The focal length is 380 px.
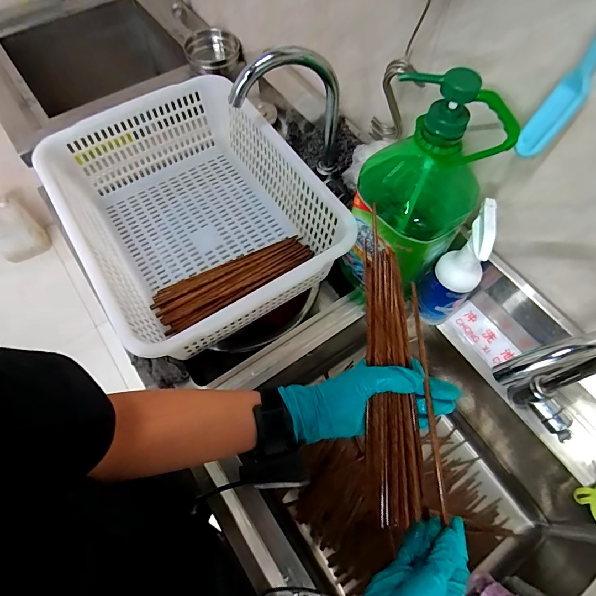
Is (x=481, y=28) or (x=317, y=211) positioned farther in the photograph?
(x=317, y=211)

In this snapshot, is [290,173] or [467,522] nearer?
[290,173]

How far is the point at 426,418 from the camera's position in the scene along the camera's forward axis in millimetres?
413

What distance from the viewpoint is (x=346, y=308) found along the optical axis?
0.700m

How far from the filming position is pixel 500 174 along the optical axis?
56.2 cm

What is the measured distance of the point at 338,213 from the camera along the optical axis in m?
0.600

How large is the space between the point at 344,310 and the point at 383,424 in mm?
319

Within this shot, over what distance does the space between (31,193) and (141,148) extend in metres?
0.926

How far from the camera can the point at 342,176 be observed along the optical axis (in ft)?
2.407

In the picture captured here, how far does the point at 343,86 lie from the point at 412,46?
19.7cm

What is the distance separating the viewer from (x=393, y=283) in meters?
0.412

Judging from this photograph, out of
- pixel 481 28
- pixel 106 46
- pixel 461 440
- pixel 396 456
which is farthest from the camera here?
pixel 106 46

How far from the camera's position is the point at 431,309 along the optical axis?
0.641 m

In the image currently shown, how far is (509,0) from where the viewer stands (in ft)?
1.451

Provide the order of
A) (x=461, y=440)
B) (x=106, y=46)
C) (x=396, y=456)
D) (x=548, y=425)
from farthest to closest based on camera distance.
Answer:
(x=106, y=46) > (x=461, y=440) > (x=548, y=425) > (x=396, y=456)

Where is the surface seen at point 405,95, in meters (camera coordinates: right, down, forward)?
(0.179, -0.335, 0.634)

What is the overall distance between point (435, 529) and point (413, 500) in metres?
0.046

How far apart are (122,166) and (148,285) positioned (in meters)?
0.261

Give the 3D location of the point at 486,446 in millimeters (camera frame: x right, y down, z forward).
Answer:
(405, 318, 800)

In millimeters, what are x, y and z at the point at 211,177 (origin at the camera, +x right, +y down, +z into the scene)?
(-179, -252, 797)

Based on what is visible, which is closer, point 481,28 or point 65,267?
point 481,28

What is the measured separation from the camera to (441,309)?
0.635 metres

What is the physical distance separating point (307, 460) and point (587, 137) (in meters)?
0.685
